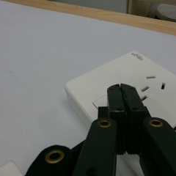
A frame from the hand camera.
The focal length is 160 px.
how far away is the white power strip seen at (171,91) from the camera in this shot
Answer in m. 0.122 metres.
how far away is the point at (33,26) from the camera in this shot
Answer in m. 0.293 metres.
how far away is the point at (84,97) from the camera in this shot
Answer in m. 0.129 metres.
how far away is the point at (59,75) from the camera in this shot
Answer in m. 0.188 metres.
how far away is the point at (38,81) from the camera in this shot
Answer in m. 0.185 metres.
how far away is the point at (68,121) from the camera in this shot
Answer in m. 0.143 metres.
